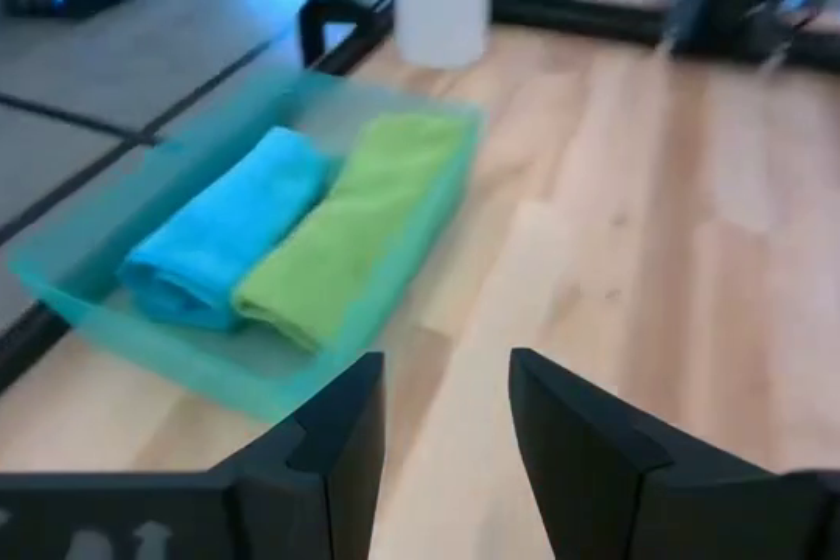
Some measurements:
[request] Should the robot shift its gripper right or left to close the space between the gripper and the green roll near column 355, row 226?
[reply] left
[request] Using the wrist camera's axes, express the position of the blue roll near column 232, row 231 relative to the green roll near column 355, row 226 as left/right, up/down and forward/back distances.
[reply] left 7.6 cm; down 0.3 cm; back 0.2 cm
